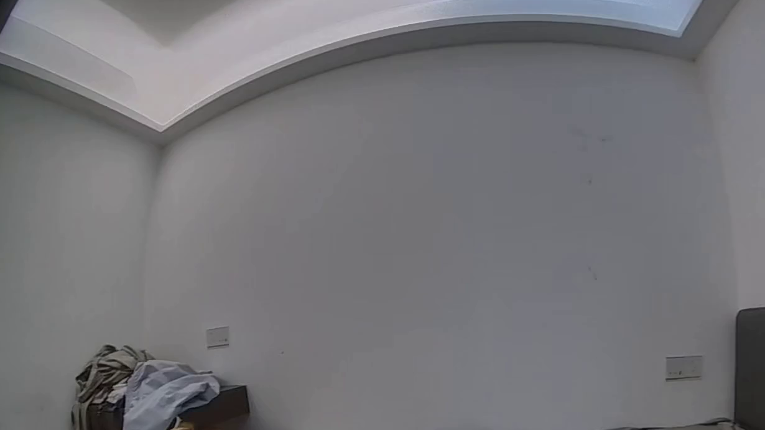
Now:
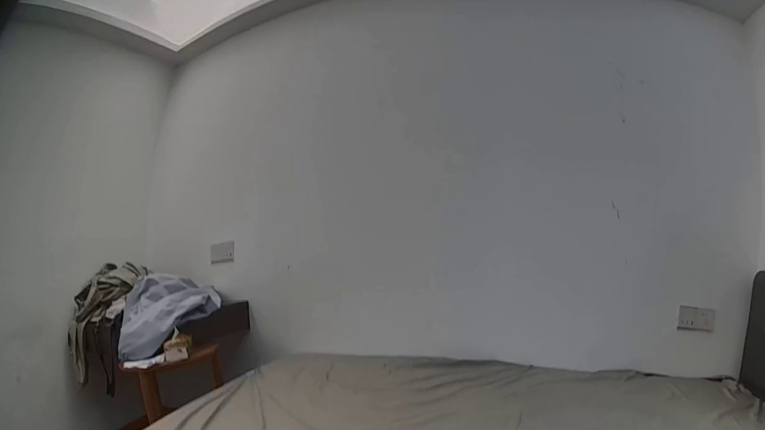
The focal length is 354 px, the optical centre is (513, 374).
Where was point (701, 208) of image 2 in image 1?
[675, 258]
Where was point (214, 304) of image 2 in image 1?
[213, 391]
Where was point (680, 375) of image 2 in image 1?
[674, 425]
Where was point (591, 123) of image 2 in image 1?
[560, 189]
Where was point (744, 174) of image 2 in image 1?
[714, 217]
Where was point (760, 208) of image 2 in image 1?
[734, 247]
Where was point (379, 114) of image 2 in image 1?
[358, 197]
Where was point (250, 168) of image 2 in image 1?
[240, 254]
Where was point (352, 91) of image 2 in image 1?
[331, 176]
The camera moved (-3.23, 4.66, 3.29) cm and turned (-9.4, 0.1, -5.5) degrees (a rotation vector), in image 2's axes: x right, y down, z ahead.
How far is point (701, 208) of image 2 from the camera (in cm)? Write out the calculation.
In image 1: (675, 258)
Lens distortion: too large to triangulate
Depth ≈ 121.7 cm
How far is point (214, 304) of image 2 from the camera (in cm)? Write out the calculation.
In image 1: (213, 391)
Lens distortion: too large to triangulate
Depth ≈ 107.9 cm
